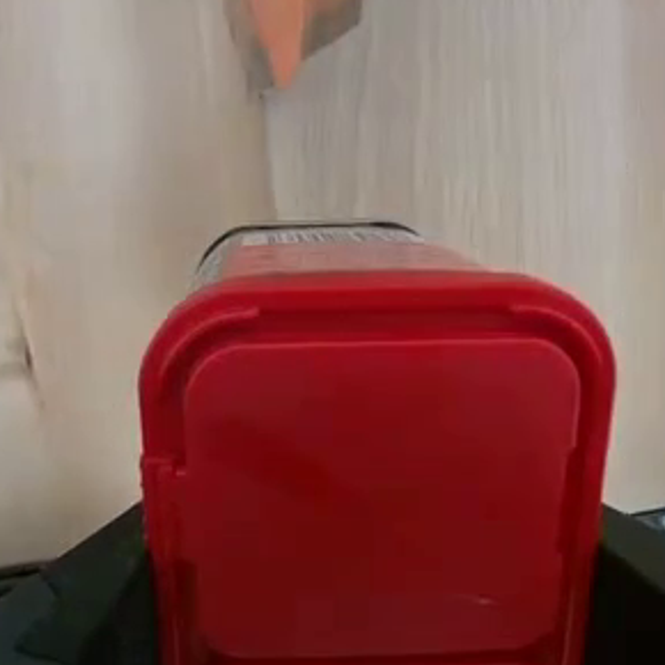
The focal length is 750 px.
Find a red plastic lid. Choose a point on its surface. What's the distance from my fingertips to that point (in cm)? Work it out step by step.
Where the fingertips would meet: pixel (361, 513), depth ≈ 10.9 cm
Red plastic lid: pixel (379, 404), depth ≈ 6.9 cm
Ahead = object depth - fingertip depth = 6.9 - 10.9 = -4.0 cm
Right of the fingertips ≈ -0.2 cm
Down from the fingertips ≈ -1.7 cm
Total distance = √(ahead² + right² + down²) = √((-4.0)² + (-0.2)² + (-1.7)²) = 4.4 cm
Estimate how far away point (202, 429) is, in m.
0.07
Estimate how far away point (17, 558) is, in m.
0.34
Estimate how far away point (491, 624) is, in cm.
7.7
